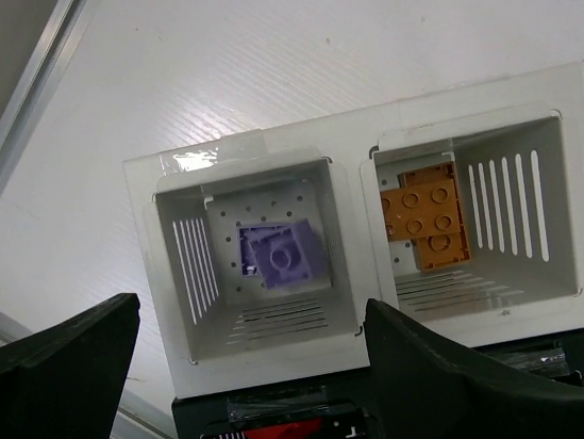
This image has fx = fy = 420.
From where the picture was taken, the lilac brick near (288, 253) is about 27 cm away.
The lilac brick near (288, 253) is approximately 5 cm in width.
